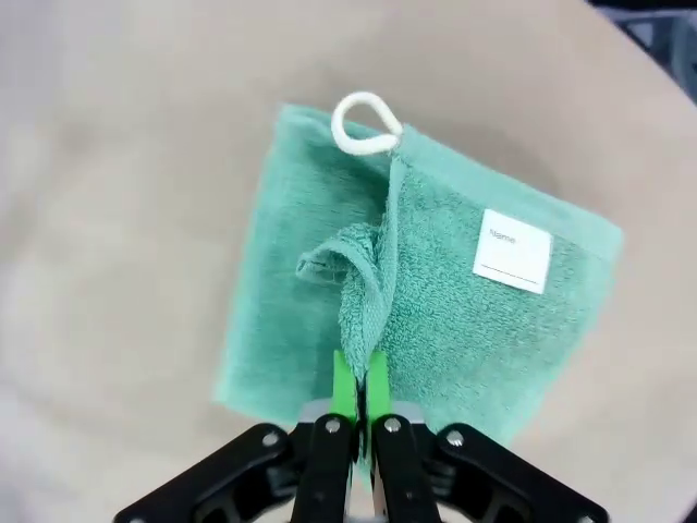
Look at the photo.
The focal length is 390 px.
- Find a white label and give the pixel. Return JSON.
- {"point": [513, 252]}
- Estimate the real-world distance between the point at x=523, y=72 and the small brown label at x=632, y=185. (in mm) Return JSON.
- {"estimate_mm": null}
